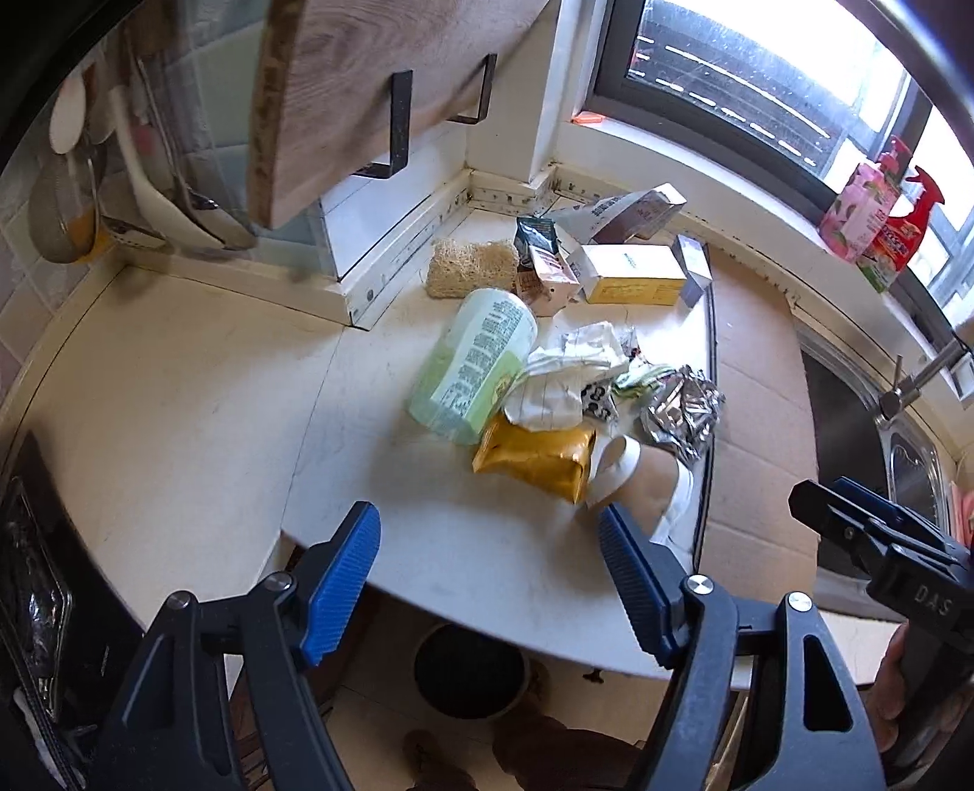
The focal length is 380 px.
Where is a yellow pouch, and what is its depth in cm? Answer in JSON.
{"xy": [536, 457], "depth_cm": 24.6}
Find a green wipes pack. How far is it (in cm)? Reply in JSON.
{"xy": [475, 364], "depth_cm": 24.6}
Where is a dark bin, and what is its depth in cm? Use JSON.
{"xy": [469, 669], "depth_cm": 74.1}
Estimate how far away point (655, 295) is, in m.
0.366
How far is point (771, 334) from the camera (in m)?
0.378
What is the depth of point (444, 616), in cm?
22.0
